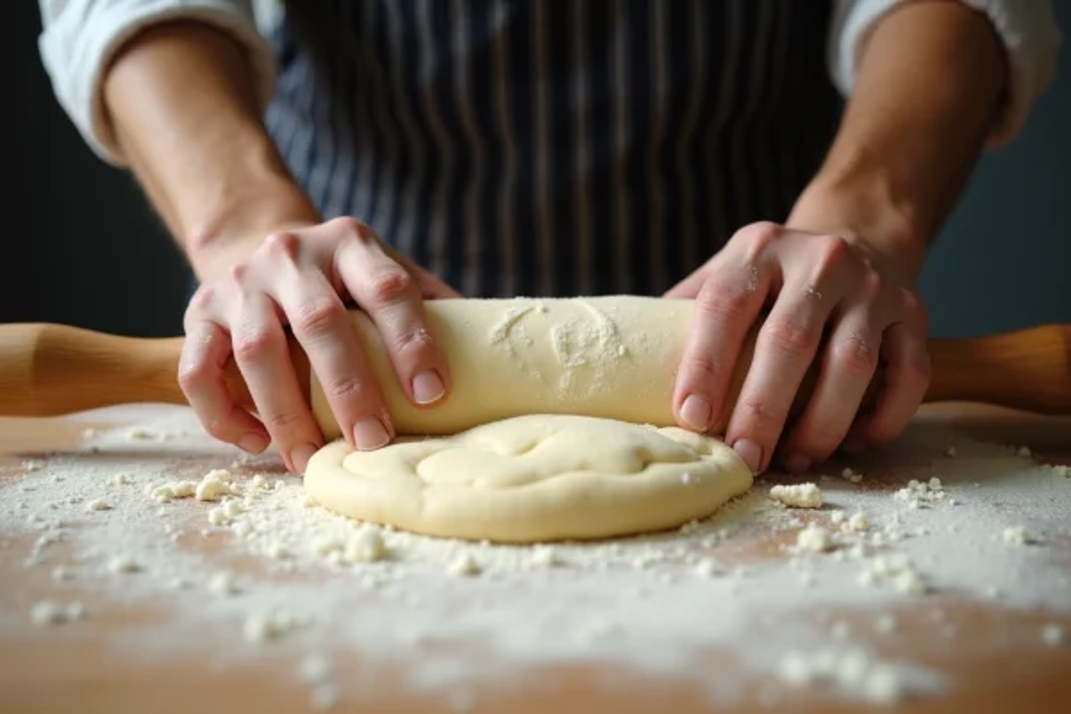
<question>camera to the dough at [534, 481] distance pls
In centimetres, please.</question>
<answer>53.8</answer>
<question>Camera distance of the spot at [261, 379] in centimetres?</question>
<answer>59.4</answer>
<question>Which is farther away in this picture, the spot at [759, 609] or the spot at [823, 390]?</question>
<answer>spot at [823, 390]</answer>
